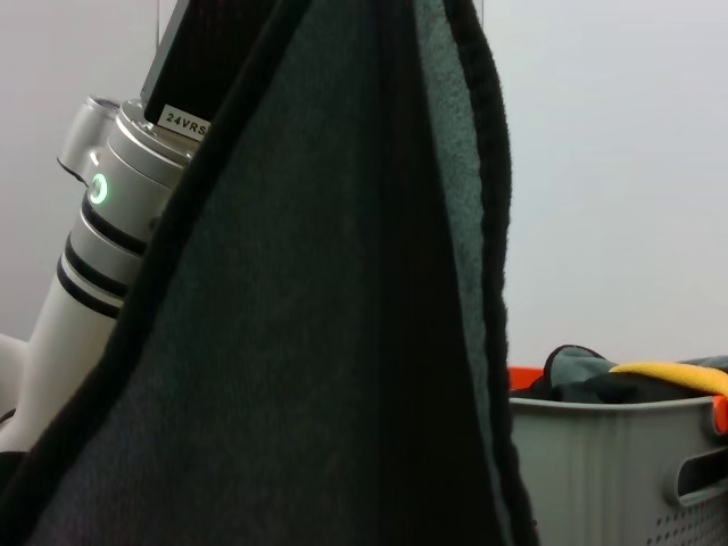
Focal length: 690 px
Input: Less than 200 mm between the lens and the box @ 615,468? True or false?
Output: false
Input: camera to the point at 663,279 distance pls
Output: The point at 663,279 sits about 658 mm away.
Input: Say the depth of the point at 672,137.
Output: It's roughly 662 mm from the lens.
